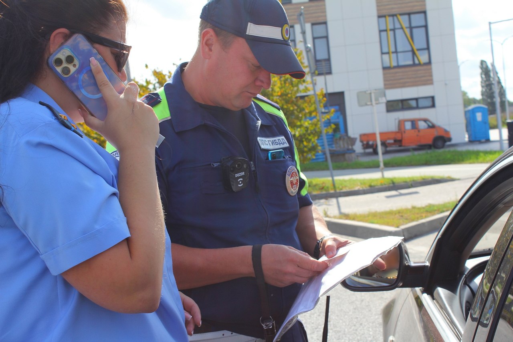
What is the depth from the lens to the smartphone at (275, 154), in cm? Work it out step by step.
Edges: (267, 156), (284, 153)
Actual span across the view ≈ 7.8 cm
Apparent span = sqrt((284 - 267)^2 + (156 - 153)^2) = 17 px
Focal length ≈ 450 px
Depth = focal length * actual span / apparent span = 450 * 7.8 / 17 = 206.5 cm
